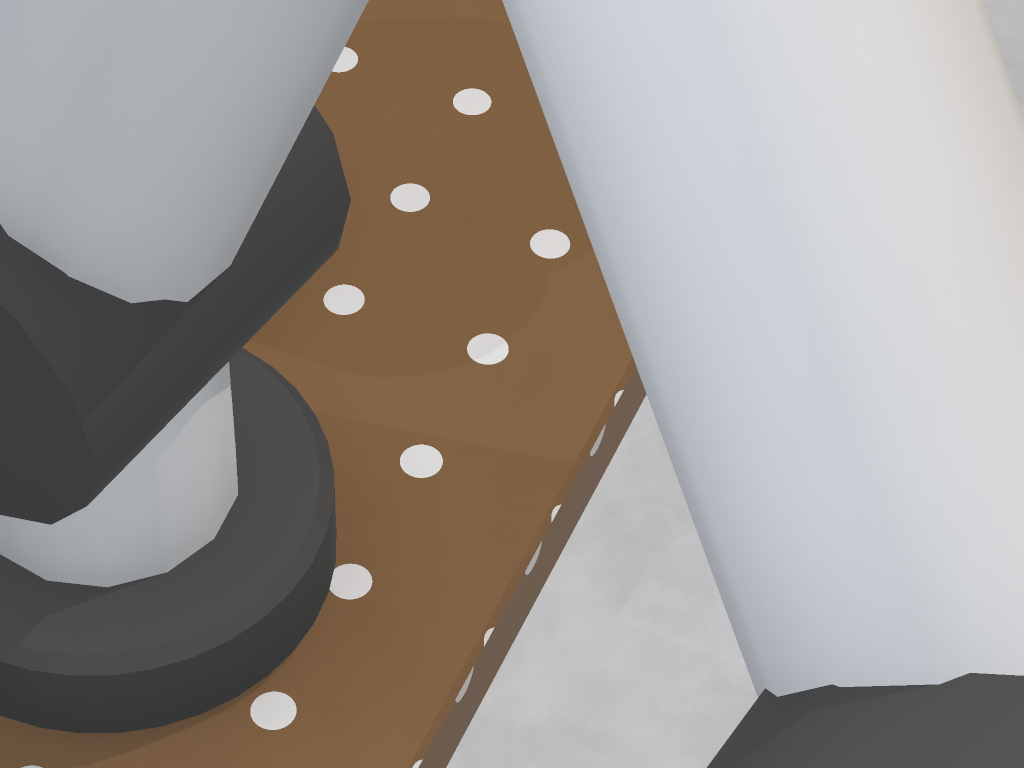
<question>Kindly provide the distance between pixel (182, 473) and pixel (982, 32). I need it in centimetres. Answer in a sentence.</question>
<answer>The direct distance between pixel (182, 473) and pixel (982, 32) works out to 34.5 centimetres.</answer>
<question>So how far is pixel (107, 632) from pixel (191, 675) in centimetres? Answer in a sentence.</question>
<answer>The vector from pixel (107, 632) to pixel (191, 675) has a length of 2.5 centimetres.</answer>
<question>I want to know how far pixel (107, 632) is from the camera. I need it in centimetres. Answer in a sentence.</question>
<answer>In camera coordinates, pixel (107, 632) has a depth of 76.6 centimetres.</answer>
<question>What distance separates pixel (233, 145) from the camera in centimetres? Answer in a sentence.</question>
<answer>The depth at pixel (233, 145) is 62.7 centimetres.</answer>
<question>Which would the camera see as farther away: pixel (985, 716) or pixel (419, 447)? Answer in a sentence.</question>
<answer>Of pixel (985, 716) and pixel (419, 447), the one farther from the camera is pixel (419, 447).</answer>
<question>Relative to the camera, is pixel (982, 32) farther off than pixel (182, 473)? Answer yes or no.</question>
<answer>No</answer>
